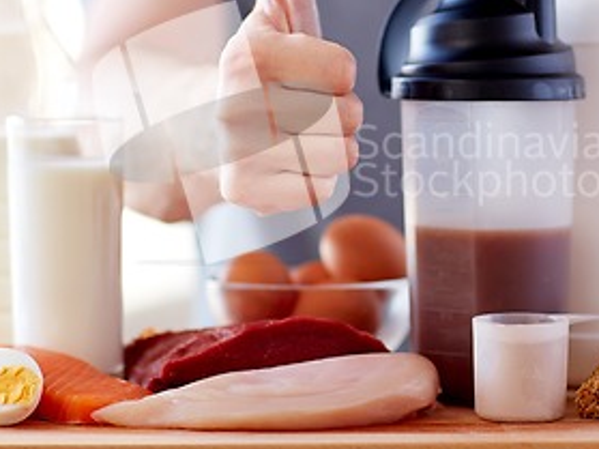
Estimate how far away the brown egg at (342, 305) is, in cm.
127.0
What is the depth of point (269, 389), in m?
1.123
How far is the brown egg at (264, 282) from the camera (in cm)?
128.7
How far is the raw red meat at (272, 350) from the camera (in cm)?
116.9
